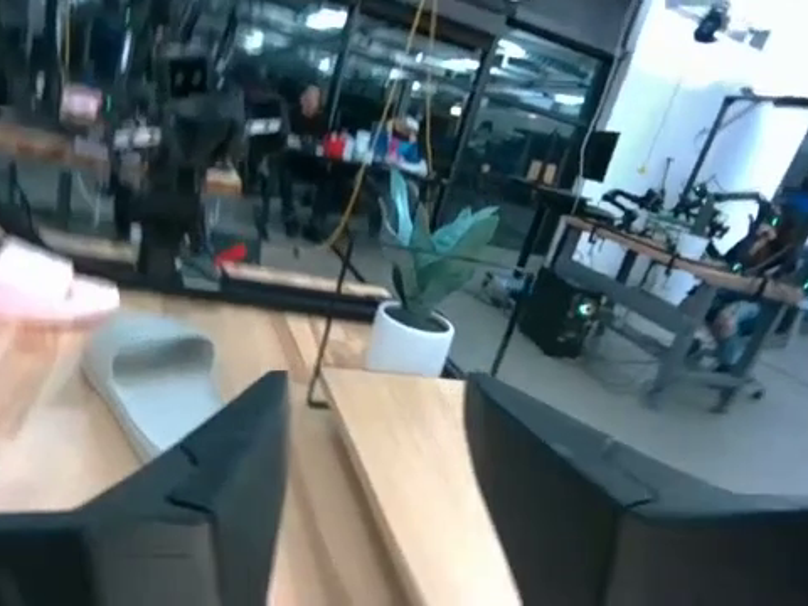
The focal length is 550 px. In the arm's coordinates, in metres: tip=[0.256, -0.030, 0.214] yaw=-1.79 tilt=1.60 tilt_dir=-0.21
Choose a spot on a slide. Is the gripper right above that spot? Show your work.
Slide: pixel (148, 356)
Where the gripper would land: below the picture
Gap right in the picture ~ -0.133 m
Gap up in the picture ~ 0.349 m
Picture right, in the arm's axes = (cos(yaw), sin(yaw)) = (cos(-1.79), sin(-1.79)) = (-0.217, -0.976)
Picture up, in the arm's axes = (-sin(yaw), cos(yaw)) = (0.976, -0.217)
Move = gap right * picture right + gap up * picture up = -0.133 * (-0.217, -0.976) + 0.349 * (0.976, -0.217) = (0.369, 0.054) m
Goal = tip + move = (0.256, -0.030) + (0.369, 0.054) = (0.625, 0.024) m
Length of the move = sqrt(0.369**2 + 0.054**2) = 0.373 m
Lined up (within 0.02 m)? 0.373 >= 0.02, so no
